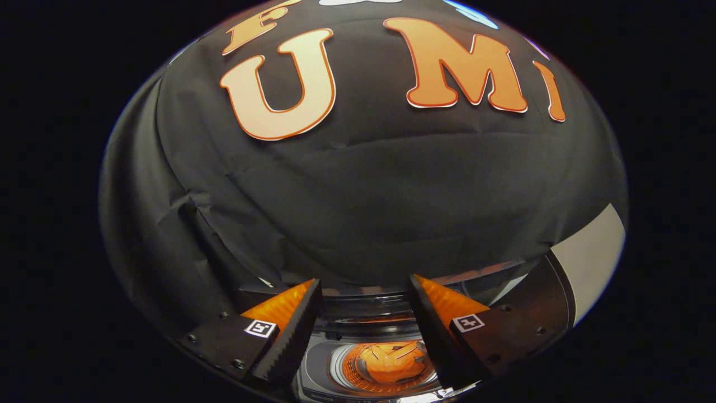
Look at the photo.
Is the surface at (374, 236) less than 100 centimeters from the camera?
Yep.
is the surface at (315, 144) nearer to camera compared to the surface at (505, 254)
Yep.
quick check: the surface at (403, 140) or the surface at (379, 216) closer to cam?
The surface at (403, 140).
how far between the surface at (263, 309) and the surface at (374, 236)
46.9 centimeters.
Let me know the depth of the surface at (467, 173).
40.1 centimeters.
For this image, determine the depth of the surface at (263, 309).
8.7 centimeters.
